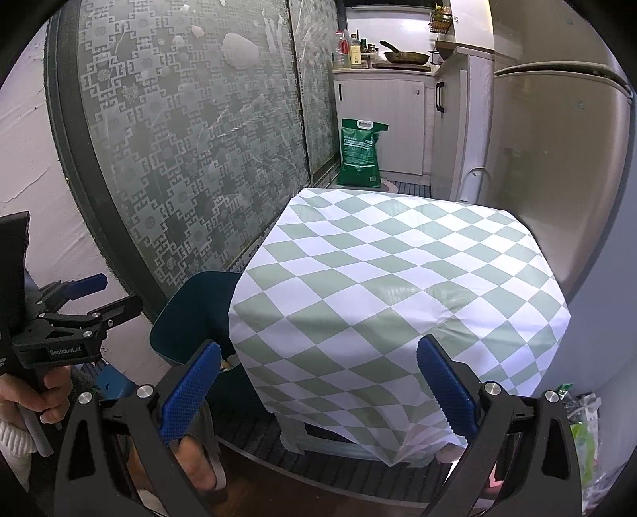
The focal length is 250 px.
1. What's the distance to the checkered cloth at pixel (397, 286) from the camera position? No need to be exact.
around 18 centimetres
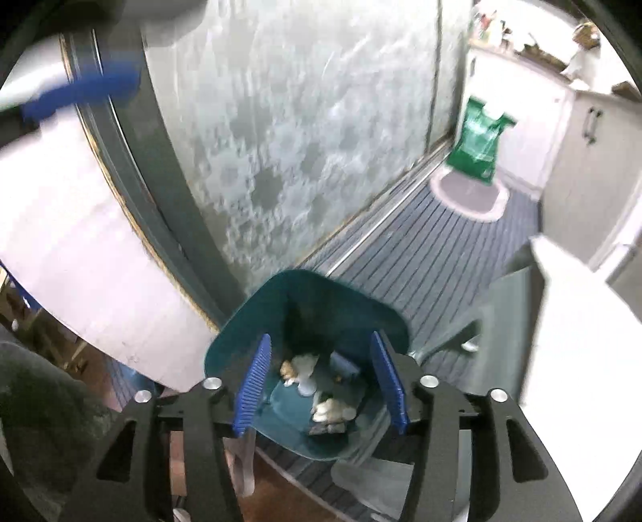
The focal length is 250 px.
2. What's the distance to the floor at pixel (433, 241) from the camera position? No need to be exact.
around 78 centimetres
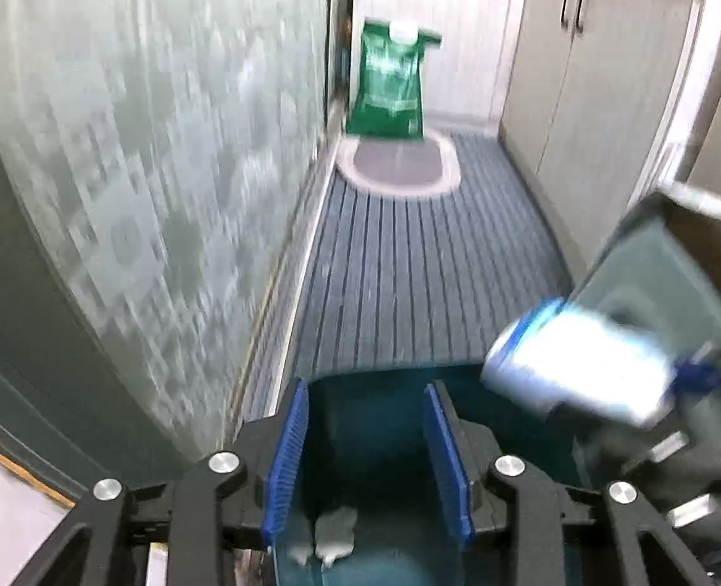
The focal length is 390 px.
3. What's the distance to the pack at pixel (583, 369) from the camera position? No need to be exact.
around 13 centimetres
